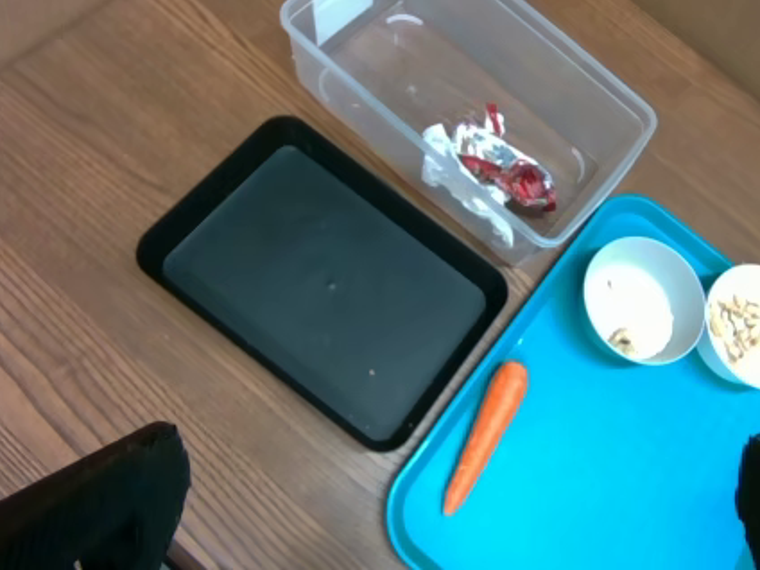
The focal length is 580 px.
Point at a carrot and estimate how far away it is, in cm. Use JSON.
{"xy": [508, 384], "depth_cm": 49.8}
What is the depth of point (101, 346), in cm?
47.1
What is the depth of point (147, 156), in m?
0.530
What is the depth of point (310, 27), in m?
0.547
